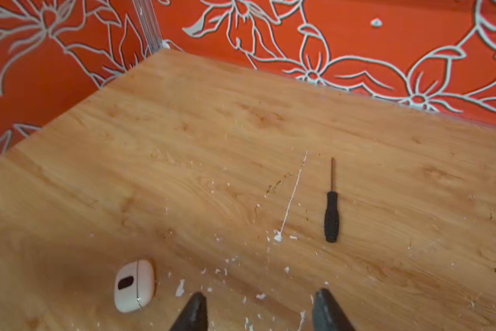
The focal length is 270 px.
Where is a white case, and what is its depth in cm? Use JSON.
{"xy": [134, 286], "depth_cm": 32.5}
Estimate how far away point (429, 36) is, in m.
0.50
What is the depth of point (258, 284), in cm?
34.1
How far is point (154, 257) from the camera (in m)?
0.37
